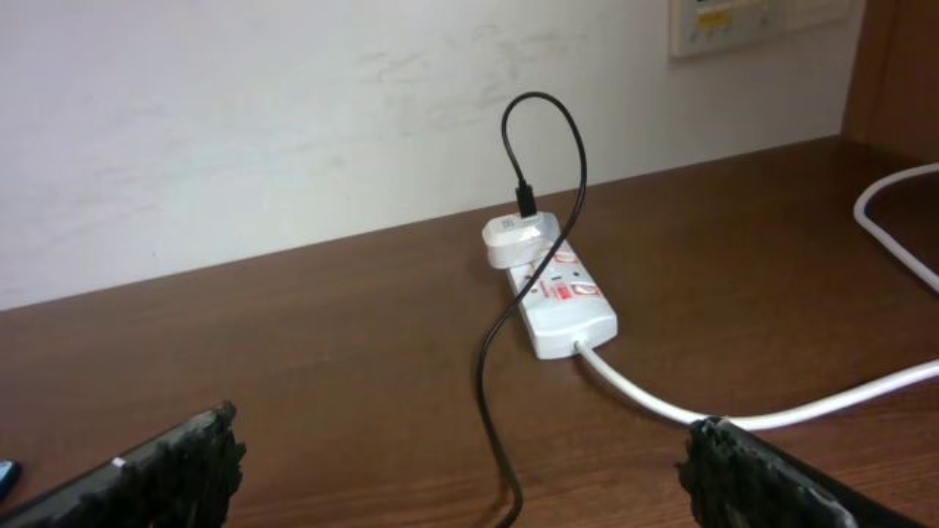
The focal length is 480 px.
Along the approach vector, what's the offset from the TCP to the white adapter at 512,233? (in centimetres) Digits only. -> 32.4
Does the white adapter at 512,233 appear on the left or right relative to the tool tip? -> right
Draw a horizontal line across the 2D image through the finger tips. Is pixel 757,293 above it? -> yes
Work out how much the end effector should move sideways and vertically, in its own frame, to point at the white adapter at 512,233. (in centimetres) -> right 4.0; down 8.1
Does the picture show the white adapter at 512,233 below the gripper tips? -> no
